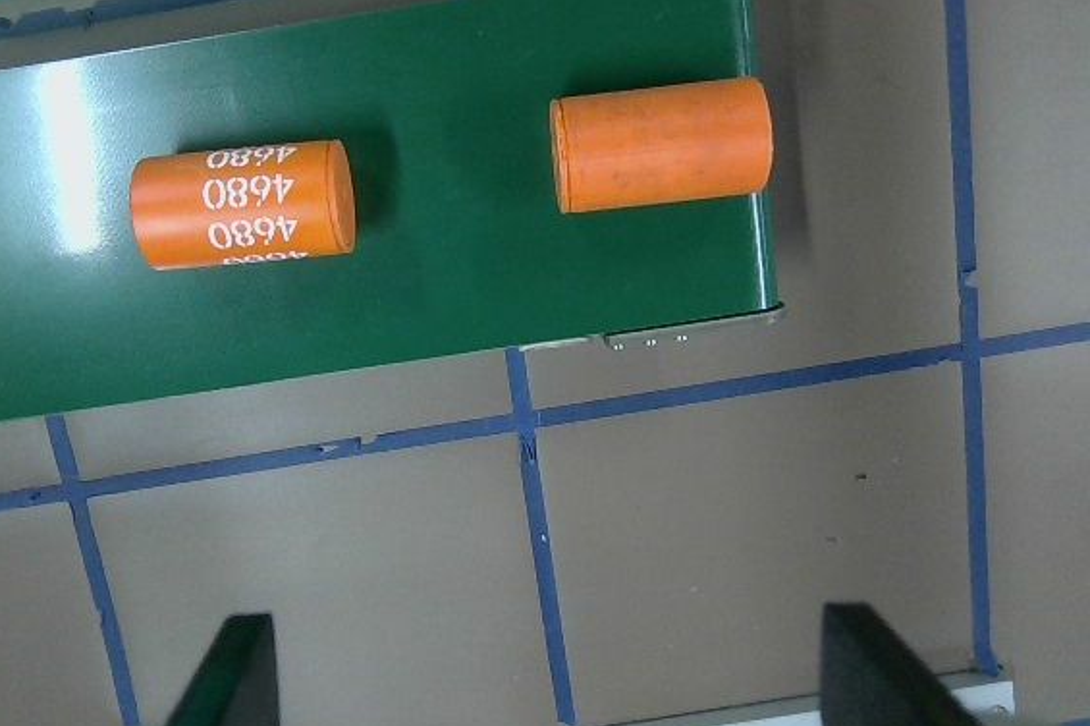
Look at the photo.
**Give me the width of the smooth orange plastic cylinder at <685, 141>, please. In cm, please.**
Somewhere near 4.5 cm.

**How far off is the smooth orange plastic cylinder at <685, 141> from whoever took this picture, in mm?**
I'd estimate 347 mm.

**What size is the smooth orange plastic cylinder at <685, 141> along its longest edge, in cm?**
Looks like 8.4 cm.

